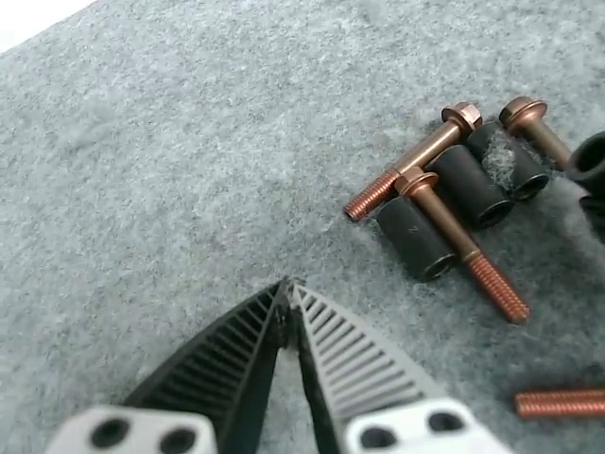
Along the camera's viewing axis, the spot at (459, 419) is 7 cm out.
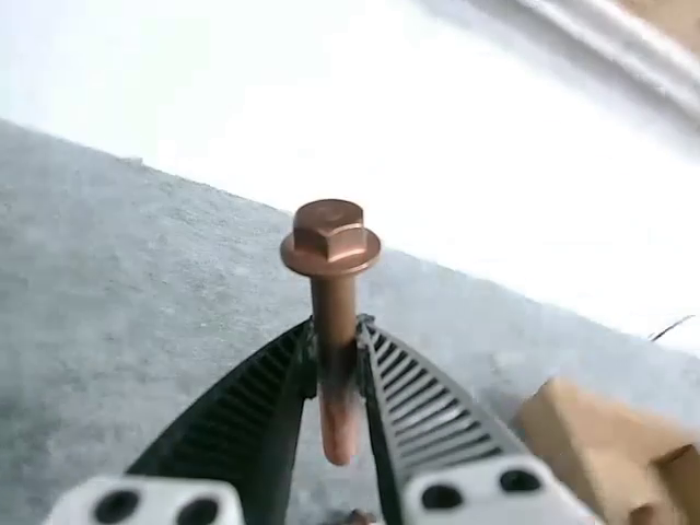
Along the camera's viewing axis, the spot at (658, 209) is 57 cm out.
